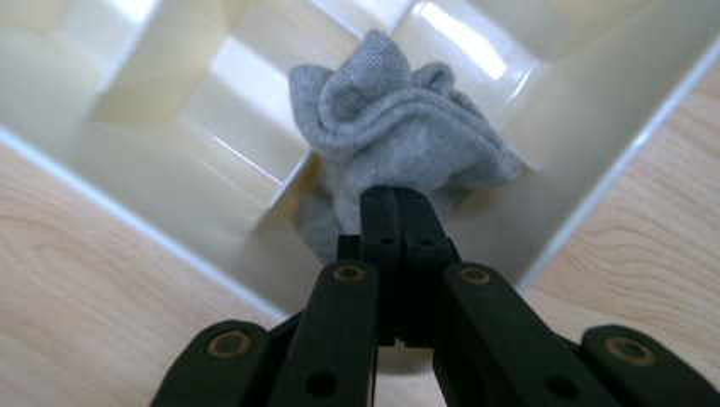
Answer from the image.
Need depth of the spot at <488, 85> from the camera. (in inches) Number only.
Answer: 5.9
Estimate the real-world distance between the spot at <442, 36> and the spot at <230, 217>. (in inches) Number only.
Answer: 4.2
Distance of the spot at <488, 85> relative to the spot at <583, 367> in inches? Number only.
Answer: 4.9
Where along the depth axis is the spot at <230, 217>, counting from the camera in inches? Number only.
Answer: 4.5
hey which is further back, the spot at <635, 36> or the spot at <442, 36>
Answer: spot at <442, 36>
